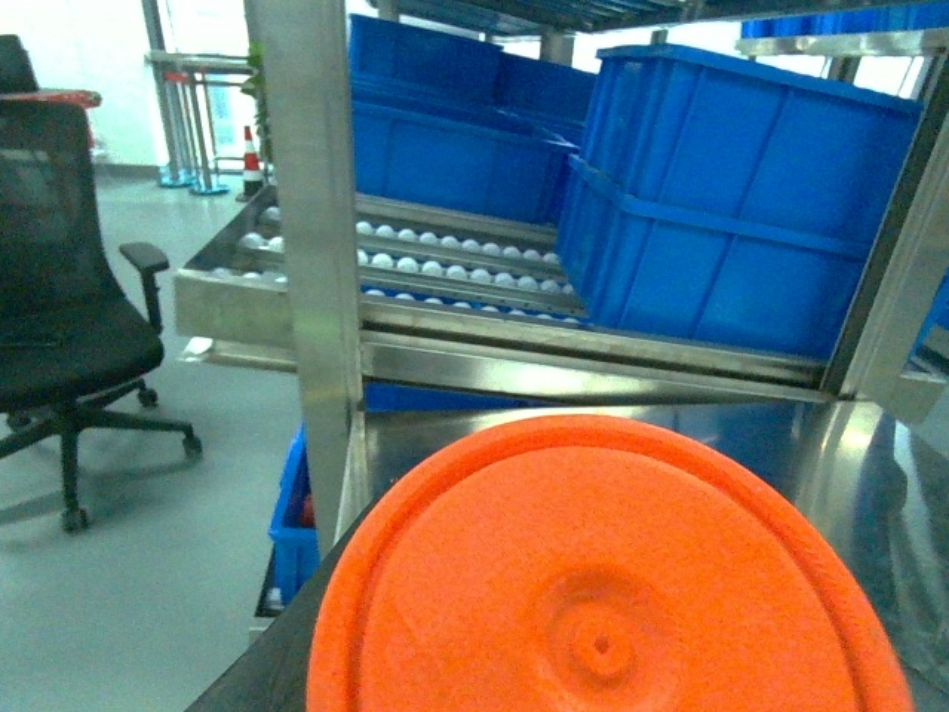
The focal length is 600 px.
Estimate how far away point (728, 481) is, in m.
0.070
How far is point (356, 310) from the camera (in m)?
0.592
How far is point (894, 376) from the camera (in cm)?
69.9
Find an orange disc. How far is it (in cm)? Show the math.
Position in the image: (565, 562)
Edges: (338, 564), (842, 564)
Apparent size = 842 − 338 = 504 px
Actual size ≈ 5.8 cm
Depth = focal length × actual size ÷ apparent size = 600 × 5.8 ÷ 504 = 6.9 cm
